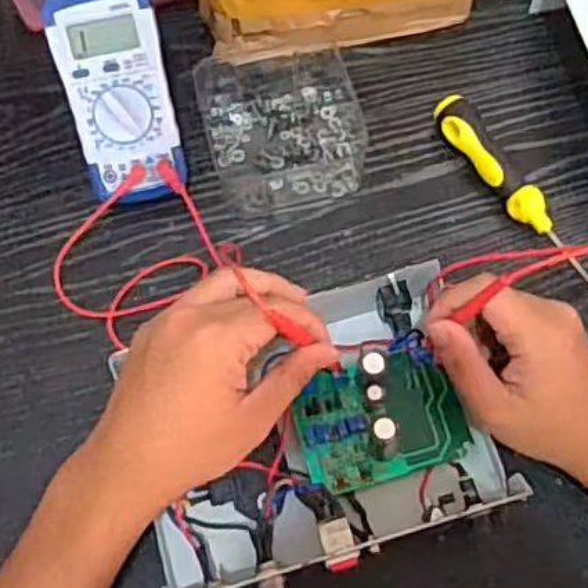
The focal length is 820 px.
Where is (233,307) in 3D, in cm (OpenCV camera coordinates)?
(-3.1, 0.7, 42.6)

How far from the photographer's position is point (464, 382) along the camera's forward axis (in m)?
0.456

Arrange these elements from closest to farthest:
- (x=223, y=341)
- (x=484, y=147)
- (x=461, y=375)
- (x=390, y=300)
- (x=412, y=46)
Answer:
(x=223, y=341) < (x=461, y=375) < (x=390, y=300) < (x=484, y=147) < (x=412, y=46)

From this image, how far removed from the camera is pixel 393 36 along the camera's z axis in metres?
0.634

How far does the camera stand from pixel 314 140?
1.935 feet

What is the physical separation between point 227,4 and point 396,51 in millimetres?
145

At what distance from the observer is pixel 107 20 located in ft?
1.716

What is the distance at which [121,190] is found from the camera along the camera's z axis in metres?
0.553

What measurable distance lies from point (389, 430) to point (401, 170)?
205 millimetres

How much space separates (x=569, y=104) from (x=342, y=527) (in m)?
0.350

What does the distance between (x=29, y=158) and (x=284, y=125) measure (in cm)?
18.6

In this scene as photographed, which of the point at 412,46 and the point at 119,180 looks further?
the point at 412,46

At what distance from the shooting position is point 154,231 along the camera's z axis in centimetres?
57.1

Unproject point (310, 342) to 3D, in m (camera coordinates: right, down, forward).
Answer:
(0.009, 0.026, 0.447)

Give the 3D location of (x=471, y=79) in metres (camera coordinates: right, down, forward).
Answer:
(0.134, -0.162, 0.609)

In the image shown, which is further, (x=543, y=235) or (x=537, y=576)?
(x=543, y=235)

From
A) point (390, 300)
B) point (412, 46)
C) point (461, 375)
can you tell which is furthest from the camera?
point (412, 46)

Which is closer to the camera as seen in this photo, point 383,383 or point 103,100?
point 383,383

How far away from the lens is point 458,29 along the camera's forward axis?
64.0 centimetres

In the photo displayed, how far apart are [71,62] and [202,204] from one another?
125 mm

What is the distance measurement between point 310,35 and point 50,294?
0.263 metres

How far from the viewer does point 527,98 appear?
0.598 metres

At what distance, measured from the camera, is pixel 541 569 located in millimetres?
468
